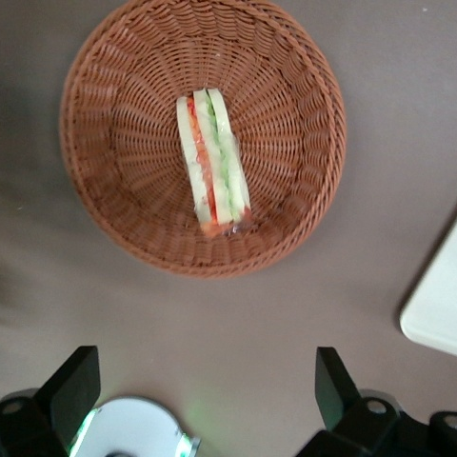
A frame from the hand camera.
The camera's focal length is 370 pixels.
Ignoring horizontal offset, is the round brown wicker basket at (155,51) down or up from the sandwich in the frame?
Answer:
up
How should the gripper move sideways to line up with the round brown wicker basket at (155,51): to the left or to the right?
Answer:
left
